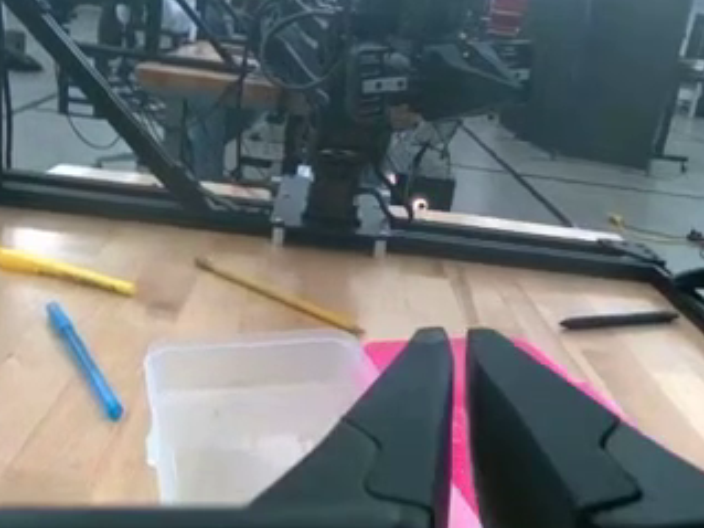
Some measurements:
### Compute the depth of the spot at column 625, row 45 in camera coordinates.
190.7 in

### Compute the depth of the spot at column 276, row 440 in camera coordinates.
16.5 in

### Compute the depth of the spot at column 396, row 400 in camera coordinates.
3.1 in

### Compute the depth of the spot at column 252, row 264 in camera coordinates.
27.1 in

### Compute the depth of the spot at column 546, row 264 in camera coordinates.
31.1 in

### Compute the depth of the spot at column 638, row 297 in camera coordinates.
29.3 in

